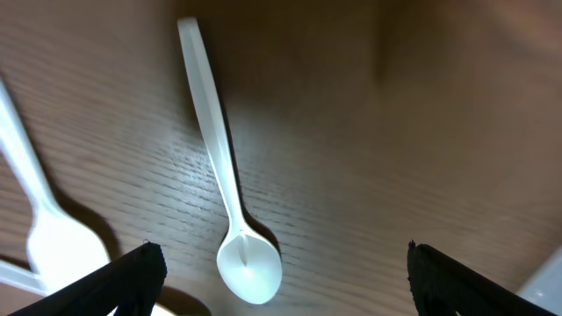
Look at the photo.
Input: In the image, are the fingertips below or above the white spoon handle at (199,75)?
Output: In the image, the fingertips are below the white spoon handle at (199,75).
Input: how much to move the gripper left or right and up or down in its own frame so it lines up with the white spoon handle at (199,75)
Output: Go 3.7 centimeters left and 4.9 centimeters up.
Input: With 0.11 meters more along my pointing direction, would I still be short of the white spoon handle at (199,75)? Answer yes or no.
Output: no
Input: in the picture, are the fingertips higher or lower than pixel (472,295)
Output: In the picture, the fingertips appear higher than pixel (472,295).
